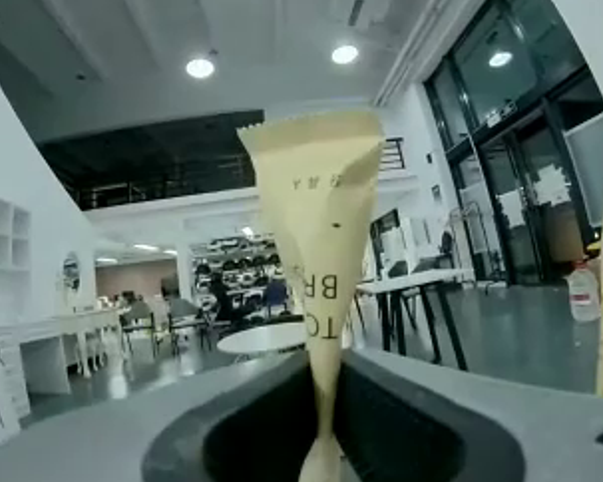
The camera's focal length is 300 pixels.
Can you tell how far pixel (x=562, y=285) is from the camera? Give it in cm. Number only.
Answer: 349.9
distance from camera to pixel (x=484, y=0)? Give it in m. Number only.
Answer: 3.513
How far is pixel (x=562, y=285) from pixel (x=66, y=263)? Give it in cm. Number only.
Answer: 695.6
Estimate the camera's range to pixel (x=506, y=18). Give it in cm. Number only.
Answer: 327.4
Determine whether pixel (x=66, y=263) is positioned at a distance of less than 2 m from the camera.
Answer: Nope.
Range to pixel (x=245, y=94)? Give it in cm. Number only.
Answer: 664.2
